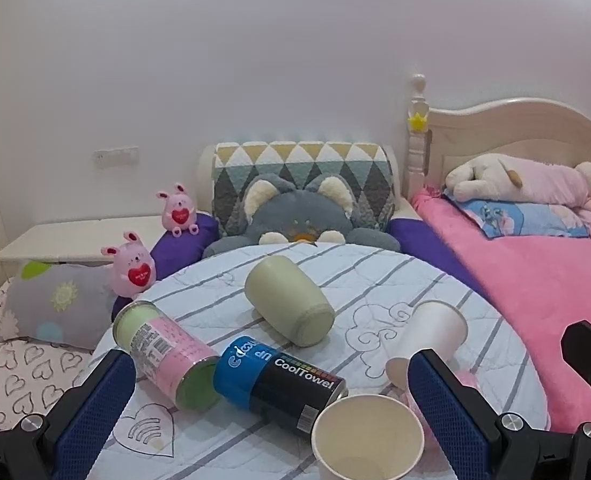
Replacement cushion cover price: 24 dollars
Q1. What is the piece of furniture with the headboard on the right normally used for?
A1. Sleeping on

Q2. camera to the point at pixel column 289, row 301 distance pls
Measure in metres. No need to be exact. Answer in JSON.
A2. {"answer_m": 0.37}

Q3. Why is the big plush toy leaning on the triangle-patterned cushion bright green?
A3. That plush toy isn't bright green; it's grey.

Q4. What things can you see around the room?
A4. Canisters, cups, a round table, plush toys, pillows and a bed

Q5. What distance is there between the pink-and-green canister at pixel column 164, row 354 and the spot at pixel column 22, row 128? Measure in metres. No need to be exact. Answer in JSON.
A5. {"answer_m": 1.70}

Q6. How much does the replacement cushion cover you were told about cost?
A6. 24 dollars

